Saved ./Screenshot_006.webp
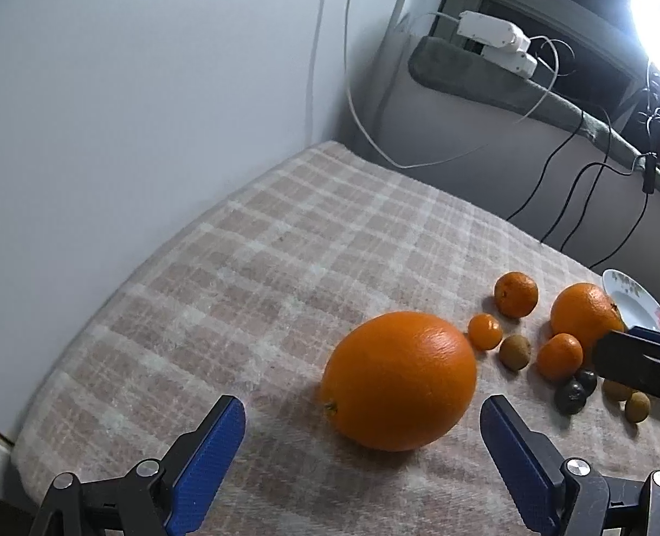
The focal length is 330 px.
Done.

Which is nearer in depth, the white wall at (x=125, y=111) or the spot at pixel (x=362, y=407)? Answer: The spot at pixel (x=362, y=407)
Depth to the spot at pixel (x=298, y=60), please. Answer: 11.3 in
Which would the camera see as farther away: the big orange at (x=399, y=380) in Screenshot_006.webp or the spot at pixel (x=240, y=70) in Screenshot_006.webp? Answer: The spot at pixel (x=240, y=70) in Screenshot_006.webp
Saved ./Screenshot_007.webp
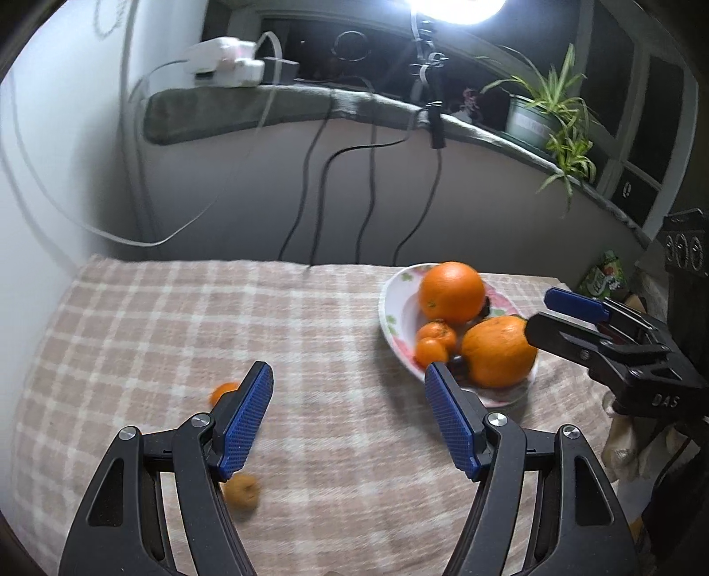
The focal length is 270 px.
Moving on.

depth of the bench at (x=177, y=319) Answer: 8.8 in
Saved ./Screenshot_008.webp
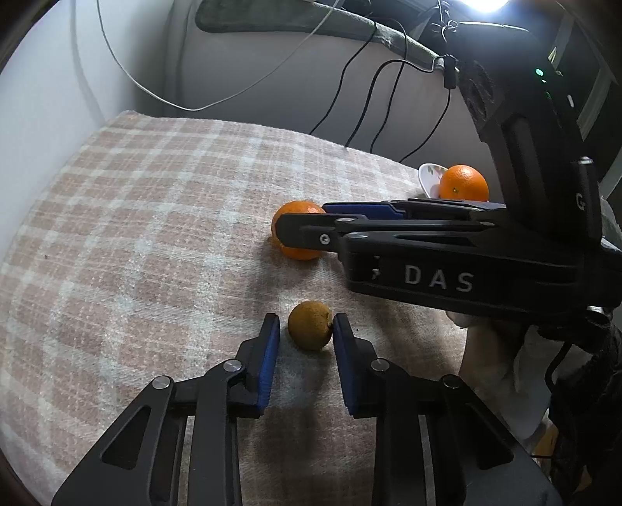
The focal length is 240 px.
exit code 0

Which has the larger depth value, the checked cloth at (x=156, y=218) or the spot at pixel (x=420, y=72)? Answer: The spot at pixel (x=420, y=72)
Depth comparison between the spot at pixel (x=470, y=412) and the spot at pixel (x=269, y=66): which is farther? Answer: The spot at pixel (x=269, y=66)
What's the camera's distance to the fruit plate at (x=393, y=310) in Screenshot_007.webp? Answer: 10.0 in
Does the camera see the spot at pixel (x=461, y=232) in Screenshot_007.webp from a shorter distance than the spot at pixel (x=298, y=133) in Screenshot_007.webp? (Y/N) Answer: N
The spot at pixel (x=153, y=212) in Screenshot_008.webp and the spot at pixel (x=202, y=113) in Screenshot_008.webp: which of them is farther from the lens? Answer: The spot at pixel (x=202, y=113) in Screenshot_008.webp
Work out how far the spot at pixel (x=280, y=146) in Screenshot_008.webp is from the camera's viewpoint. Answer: 9.2 in
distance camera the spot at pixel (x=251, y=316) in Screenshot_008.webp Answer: 5.0 in
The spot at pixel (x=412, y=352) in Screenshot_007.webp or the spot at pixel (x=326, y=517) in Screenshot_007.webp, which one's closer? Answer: The spot at pixel (x=326, y=517) in Screenshot_007.webp
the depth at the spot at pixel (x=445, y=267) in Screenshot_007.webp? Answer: 9.9 in
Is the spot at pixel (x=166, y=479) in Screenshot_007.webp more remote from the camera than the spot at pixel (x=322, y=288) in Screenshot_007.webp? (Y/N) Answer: N
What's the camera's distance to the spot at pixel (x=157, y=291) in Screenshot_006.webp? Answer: 7.6 in
